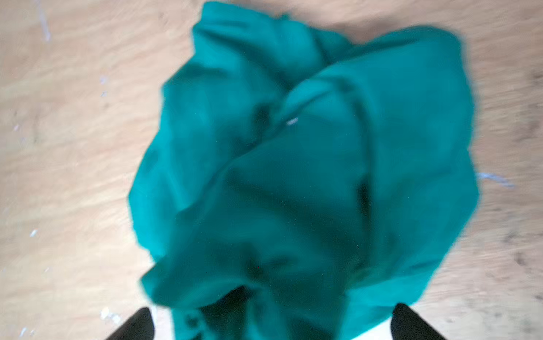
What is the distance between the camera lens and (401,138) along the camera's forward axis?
14.6 centimetres

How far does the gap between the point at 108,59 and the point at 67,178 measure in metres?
0.10

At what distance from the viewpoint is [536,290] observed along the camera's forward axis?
14.2 centimetres

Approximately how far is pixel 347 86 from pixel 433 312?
0.14 meters

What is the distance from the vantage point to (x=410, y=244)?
0.14 meters

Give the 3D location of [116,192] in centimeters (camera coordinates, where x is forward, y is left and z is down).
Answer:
(18.6, 12.0, 1.6)

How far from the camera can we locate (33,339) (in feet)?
0.61

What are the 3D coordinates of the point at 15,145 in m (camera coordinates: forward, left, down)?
(0.205, 0.220, -0.019)

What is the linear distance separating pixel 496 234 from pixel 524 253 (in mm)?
17

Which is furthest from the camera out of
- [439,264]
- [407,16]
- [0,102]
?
[0,102]

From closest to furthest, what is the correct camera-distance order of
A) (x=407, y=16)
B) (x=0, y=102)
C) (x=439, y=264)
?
(x=439, y=264)
(x=407, y=16)
(x=0, y=102)

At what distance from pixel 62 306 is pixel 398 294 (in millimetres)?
243

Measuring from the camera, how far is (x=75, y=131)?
0.20 meters

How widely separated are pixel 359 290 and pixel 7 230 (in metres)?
0.28

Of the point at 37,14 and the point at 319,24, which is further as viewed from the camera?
the point at 37,14

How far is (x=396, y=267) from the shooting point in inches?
5.50

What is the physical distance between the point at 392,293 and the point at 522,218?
3.42 inches

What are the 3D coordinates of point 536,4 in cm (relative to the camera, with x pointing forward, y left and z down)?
(15.8, -16.3, -9.5)

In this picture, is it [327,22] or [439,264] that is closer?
[439,264]

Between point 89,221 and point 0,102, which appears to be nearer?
point 89,221

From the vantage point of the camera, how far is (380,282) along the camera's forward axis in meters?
0.14

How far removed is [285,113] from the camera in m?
0.15

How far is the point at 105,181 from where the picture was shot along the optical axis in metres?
0.19
